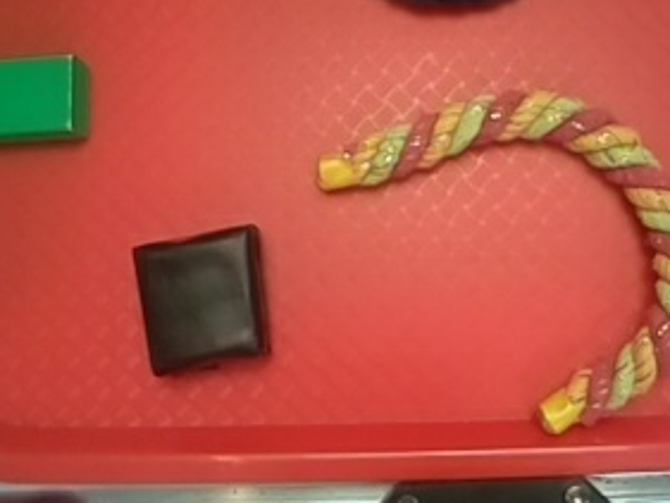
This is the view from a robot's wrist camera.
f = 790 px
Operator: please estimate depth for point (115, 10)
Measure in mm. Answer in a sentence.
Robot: In camera coordinates, point (115, 10) has a depth of 316 mm.
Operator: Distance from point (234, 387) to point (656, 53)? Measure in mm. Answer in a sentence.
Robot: The distance of point (656, 53) from point (234, 387) is about 206 mm.
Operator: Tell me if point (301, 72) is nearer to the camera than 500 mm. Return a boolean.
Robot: True
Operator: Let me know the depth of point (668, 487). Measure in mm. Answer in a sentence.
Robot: Point (668, 487) appears at a camera distance of 273 mm.
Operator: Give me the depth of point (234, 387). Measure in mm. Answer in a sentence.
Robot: The depth at point (234, 387) is 298 mm.
